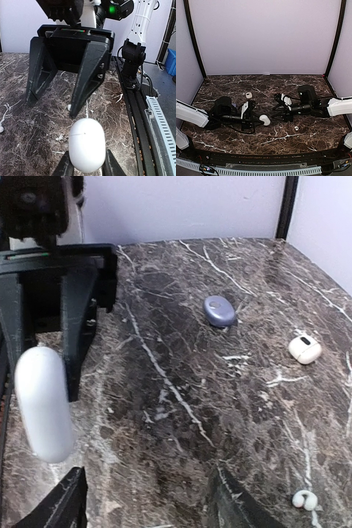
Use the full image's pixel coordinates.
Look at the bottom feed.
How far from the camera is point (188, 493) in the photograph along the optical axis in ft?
0.742

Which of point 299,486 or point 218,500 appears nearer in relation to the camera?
point 218,500

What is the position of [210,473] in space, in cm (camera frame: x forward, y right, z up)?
(24.1, 3.9, -12.6)

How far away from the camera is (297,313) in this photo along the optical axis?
436 mm

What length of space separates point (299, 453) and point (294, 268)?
47.0 cm

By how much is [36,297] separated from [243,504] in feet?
0.544

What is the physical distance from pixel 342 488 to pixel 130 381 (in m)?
0.299

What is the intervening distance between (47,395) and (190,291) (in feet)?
1.277

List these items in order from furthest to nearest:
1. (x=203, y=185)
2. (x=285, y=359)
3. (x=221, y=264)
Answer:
(x=203, y=185)
(x=221, y=264)
(x=285, y=359)

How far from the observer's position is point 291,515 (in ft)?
0.683

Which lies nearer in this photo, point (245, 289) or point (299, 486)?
point (299, 486)

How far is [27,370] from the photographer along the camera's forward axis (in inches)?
3.92

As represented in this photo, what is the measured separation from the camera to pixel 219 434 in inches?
10.73

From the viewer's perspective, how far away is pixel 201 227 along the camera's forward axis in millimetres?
682

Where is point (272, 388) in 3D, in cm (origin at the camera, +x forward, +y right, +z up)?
(31.8, 12.9, -4.9)

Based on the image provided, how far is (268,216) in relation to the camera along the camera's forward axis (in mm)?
704

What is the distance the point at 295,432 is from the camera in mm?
276
